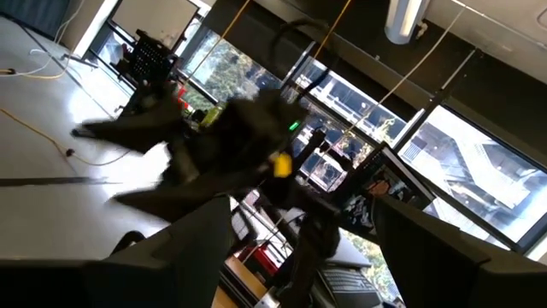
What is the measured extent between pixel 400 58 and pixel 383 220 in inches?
141.40

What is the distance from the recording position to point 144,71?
2.28m

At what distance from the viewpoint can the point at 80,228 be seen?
178.7cm

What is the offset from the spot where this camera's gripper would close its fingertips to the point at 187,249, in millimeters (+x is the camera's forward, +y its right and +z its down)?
(-44, -31, 3)

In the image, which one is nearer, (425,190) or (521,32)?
(425,190)

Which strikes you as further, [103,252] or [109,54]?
[109,54]

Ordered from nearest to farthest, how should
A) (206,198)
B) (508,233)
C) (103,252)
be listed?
1. (206,198)
2. (103,252)
3. (508,233)

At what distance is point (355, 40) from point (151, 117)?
138.89 inches

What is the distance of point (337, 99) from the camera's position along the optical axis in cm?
352.2

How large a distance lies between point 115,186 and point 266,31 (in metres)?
2.63

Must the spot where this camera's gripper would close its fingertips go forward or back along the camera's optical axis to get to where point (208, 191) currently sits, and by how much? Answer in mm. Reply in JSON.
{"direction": "forward", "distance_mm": 124}

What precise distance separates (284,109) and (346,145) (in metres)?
3.34

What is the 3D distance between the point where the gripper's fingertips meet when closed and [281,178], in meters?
0.24

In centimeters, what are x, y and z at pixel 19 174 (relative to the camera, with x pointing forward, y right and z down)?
(184.6, -173.1, 11.7)

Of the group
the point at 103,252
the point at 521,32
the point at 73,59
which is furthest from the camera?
the point at 73,59

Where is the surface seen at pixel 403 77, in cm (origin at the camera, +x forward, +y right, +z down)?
(319.6, 148.4, -91.9)

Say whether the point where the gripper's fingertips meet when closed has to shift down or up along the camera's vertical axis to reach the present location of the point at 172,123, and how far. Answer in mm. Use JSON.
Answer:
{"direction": "up", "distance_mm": 48}

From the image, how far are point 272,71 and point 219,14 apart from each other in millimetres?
1109

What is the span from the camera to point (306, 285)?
644mm

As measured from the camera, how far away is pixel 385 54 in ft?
10.59

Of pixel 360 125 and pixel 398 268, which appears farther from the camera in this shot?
pixel 360 125

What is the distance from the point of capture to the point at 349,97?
11.434 feet

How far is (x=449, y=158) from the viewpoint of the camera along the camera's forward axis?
3.23m

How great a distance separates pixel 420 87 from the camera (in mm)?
3166

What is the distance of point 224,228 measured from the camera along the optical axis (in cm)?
9.6

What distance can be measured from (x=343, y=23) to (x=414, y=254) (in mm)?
3749

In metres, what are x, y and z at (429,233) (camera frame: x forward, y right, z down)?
(0.072, 0.040, 0.020)
